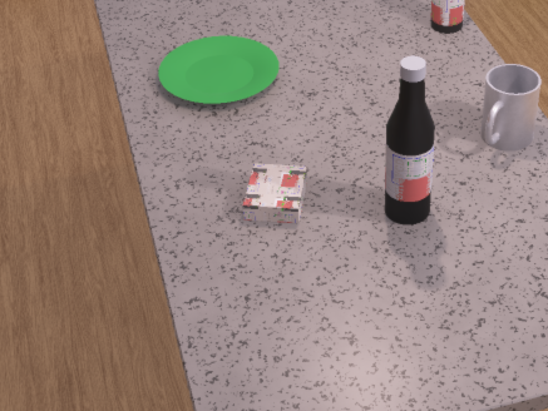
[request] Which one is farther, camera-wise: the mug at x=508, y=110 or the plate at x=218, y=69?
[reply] Of the mug at x=508, y=110 and the plate at x=218, y=69, the one farther from the camera is the plate.
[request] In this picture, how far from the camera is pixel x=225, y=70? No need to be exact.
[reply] From the lens, pixel x=225, y=70 is about 1.6 m away.
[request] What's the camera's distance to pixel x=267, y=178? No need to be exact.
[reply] The estimated depth of pixel x=267, y=178 from the camera is 1.4 m.
